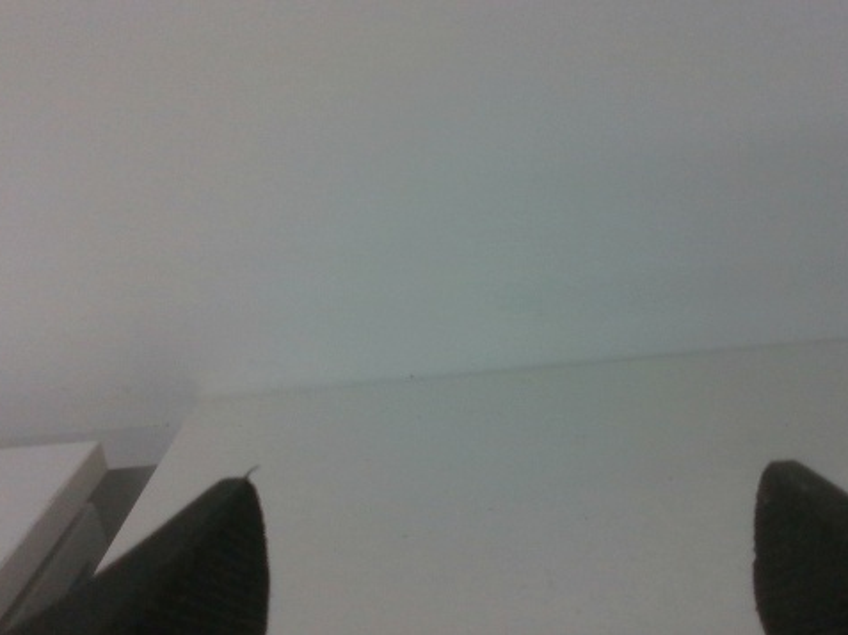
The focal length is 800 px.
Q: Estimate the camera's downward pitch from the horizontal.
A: approximately 21 deg
